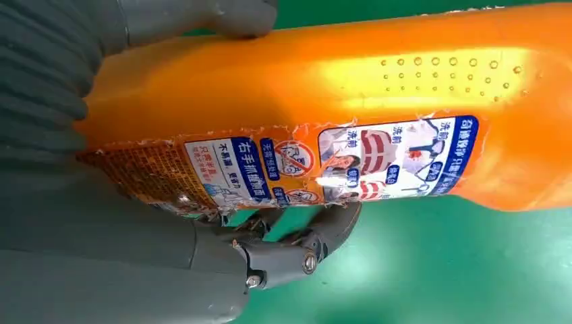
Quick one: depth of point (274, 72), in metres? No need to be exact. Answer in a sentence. Along the camera's viewing axis, point (274, 72) is 0.11 m out.
